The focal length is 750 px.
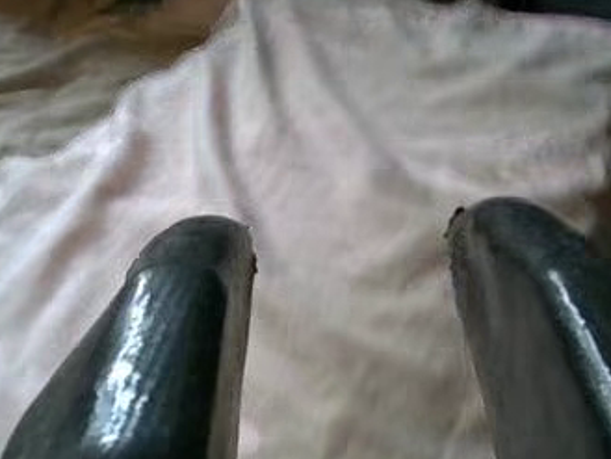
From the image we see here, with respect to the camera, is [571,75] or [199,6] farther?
[199,6]

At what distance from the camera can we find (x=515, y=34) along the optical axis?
534mm

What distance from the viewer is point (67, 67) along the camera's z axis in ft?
2.443

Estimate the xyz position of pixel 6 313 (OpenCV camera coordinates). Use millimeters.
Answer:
(-143, 40, 365)

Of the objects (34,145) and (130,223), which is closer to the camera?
(130,223)

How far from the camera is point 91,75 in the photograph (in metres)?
0.735

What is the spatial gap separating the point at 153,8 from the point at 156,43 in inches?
2.21

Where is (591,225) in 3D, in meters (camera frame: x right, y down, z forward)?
(0.153, -0.002, 0.390)

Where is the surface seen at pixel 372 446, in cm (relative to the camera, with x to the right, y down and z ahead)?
(2.6, 8.3, 28.2)

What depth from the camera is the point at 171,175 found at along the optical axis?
447 millimetres

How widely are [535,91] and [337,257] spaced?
195 millimetres

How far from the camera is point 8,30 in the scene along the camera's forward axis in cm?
79.3

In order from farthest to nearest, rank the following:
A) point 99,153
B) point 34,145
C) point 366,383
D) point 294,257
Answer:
1. point 34,145
2. point 99,153
3. point 294,257
4. point 366,383

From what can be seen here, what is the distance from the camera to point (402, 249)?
368mm

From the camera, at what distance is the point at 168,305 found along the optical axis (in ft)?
0.230

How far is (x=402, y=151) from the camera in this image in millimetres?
447

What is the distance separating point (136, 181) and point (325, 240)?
130 mm

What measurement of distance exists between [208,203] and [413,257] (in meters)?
0.123

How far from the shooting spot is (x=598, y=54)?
49.9 cm

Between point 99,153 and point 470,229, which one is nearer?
point 470,229

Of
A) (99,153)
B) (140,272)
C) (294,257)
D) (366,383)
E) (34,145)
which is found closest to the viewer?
(140,272)

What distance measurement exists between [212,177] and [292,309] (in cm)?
12.8
